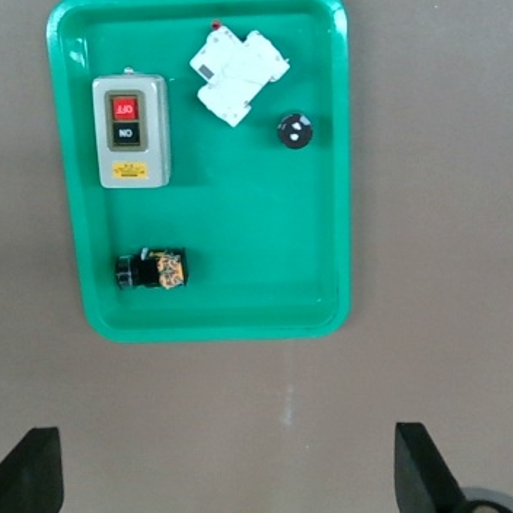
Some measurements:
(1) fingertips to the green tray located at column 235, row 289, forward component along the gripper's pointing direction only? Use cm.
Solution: 41.7 cm.
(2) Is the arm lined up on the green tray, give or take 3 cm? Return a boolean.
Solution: False
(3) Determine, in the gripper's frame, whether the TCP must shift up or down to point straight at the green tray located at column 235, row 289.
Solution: Down.
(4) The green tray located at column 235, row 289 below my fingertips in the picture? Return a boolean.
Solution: False.
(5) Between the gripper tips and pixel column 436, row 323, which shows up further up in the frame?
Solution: Pixel column 436, row 323.
